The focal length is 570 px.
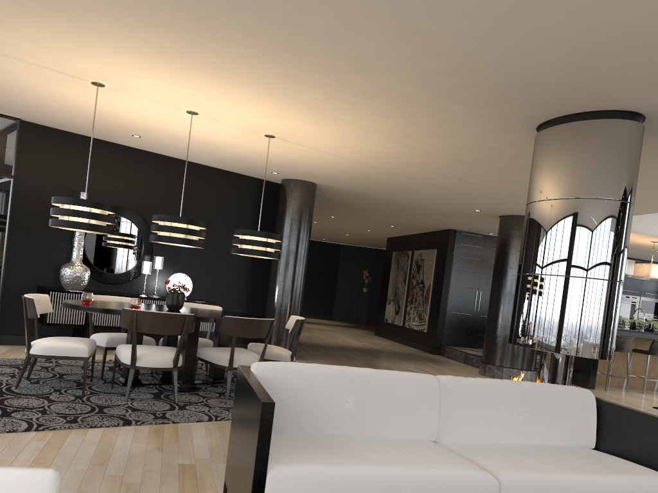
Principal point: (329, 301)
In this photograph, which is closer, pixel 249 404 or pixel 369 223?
pixel 249 404

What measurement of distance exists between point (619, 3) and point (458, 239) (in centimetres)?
953

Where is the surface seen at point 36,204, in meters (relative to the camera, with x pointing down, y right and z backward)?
(-1.19, -3.61, -7.00)

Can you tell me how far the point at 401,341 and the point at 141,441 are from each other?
1058cm

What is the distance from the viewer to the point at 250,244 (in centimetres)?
592

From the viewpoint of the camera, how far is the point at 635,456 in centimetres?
287

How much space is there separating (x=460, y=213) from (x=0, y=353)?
23.8 feet

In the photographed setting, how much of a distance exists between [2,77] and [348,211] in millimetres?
7056

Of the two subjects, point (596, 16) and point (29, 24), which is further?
point (29, 24)

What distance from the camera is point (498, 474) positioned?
2366 mm

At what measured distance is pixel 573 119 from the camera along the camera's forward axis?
4370 millimetres

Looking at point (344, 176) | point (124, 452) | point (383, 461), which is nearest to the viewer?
point (383, 461)

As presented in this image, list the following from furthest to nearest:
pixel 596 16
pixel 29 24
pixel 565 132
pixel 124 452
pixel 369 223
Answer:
pixel 369 223 > pixel 565 132 > pixel 29 24 > pixel 124 452 > pixel 596 16

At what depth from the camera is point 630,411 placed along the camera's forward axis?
9.61 feet

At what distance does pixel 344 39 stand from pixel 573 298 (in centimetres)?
248

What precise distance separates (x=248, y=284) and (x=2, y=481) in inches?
309

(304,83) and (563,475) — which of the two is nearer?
(563,475)

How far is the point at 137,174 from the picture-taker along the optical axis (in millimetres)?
7711

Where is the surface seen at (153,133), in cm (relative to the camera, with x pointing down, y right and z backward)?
(-198, -206, -669)

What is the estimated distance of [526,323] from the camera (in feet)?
14.9

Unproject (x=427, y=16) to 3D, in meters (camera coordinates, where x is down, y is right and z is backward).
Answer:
(-1.57, 0.54, -3.13)

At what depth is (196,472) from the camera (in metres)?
3.37

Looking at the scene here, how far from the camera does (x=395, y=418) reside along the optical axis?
2796 mm
